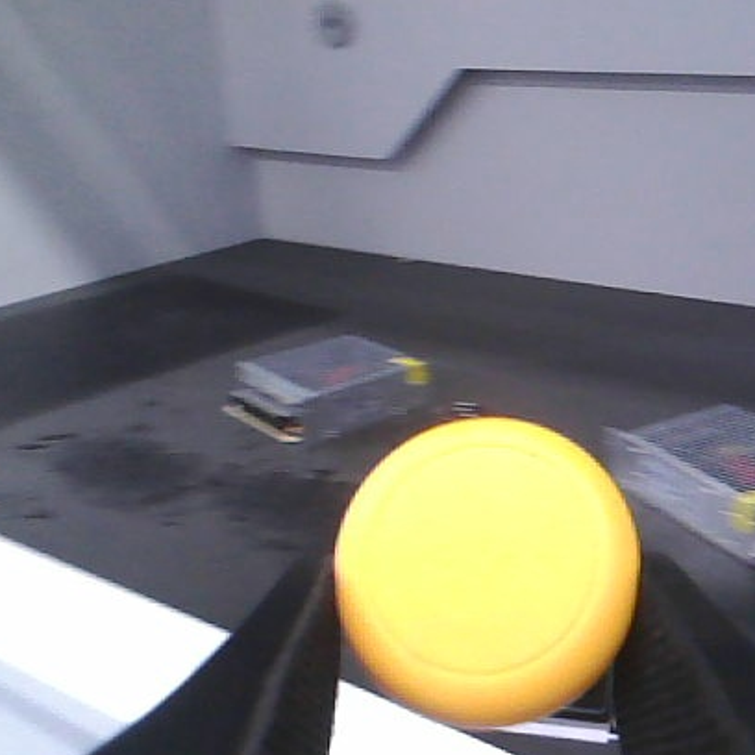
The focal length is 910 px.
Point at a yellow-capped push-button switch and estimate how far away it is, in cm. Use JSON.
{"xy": [491, 559], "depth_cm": 11.2}
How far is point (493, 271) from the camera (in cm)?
114.9
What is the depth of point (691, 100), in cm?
96.5
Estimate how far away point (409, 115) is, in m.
1.111
